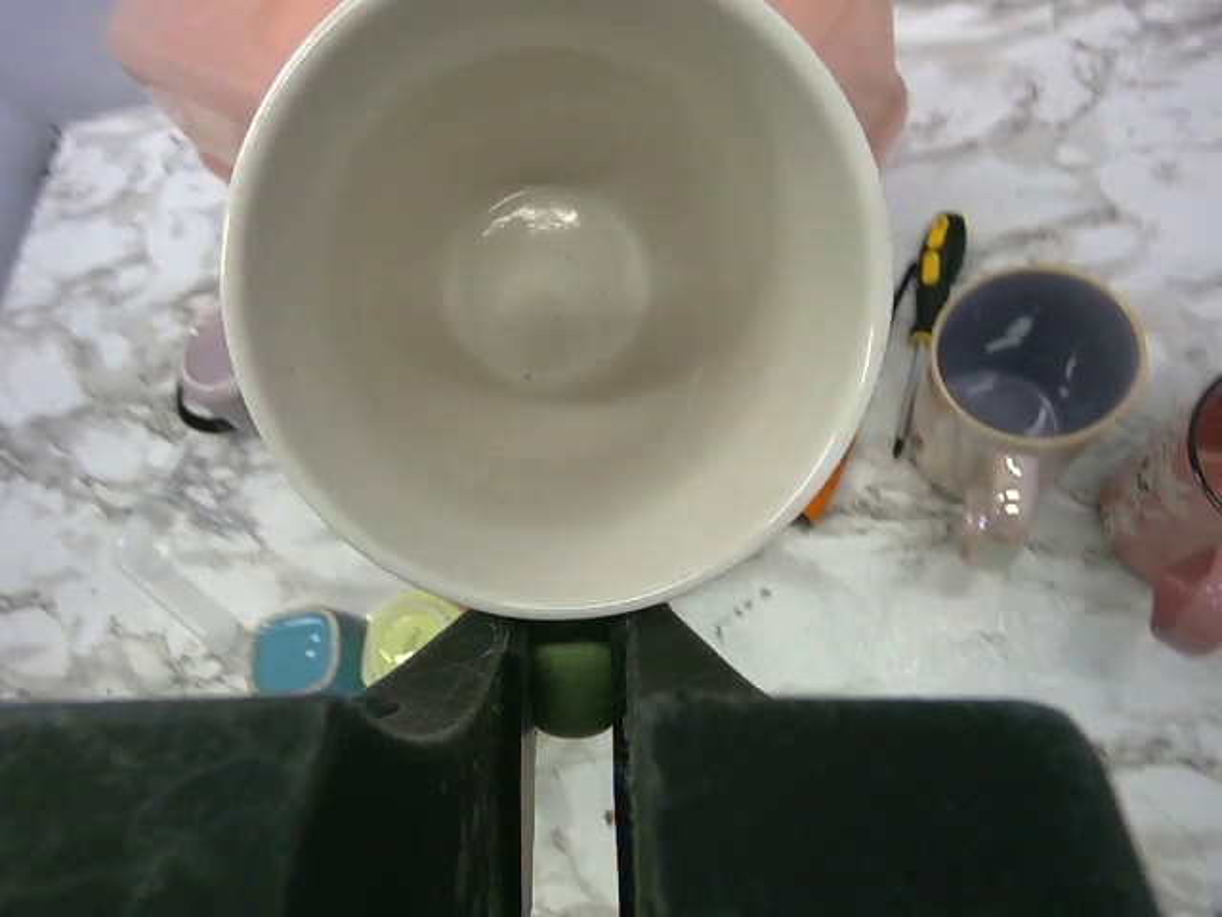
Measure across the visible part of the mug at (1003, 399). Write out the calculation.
Real span ≈ 13.3 cm
Opposite edges: (937, 486), (1095, 280)
Span in the image = √((1095 − 937)² + (486 − 280)²) = 260 px
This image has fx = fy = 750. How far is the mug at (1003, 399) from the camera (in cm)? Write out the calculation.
Depth = focal length × real span ÷ span in the image = 750 × 13.3 ÷ 260 = 38.4 cm
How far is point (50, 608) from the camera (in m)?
0.580
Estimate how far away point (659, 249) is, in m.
0.139
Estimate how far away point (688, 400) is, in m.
0.130
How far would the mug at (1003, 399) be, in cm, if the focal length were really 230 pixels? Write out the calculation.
Depth = focal length × real span ÷ span in the image = 230 × 13.3 ÷ 260 = 11.8 cm
